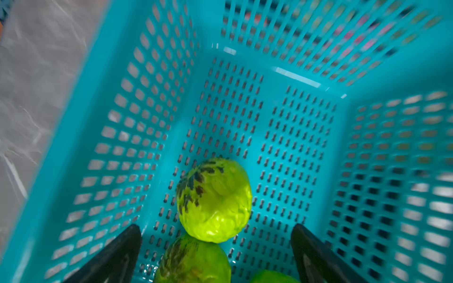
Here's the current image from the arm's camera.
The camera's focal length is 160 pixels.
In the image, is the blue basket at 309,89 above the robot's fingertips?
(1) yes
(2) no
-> 1
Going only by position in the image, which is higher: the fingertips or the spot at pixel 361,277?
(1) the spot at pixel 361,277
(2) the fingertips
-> 2
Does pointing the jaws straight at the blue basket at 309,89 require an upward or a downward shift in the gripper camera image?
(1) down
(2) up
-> 2
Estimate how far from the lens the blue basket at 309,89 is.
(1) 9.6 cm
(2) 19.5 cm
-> 2
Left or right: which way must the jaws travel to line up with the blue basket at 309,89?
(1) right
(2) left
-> 1
